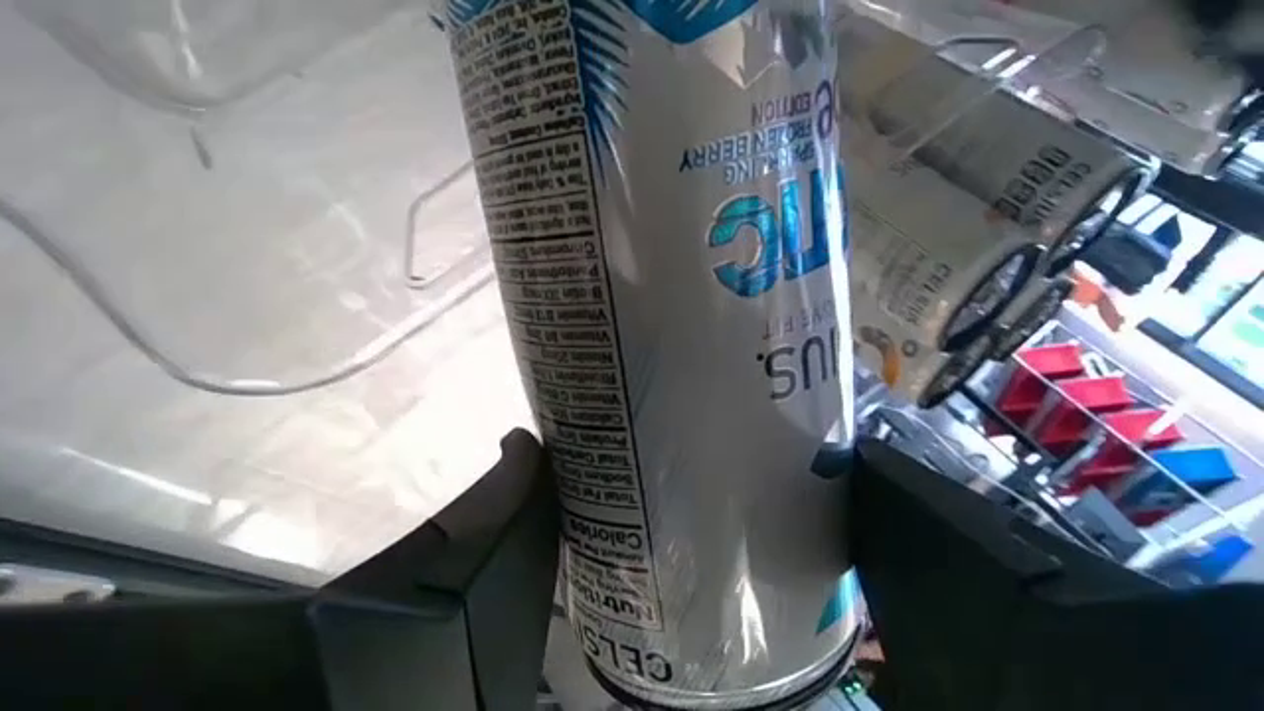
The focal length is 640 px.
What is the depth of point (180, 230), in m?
0.219
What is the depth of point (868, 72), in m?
0.269
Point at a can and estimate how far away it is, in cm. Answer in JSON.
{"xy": [646, 107], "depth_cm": 7.3}
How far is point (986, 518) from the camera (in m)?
0.074
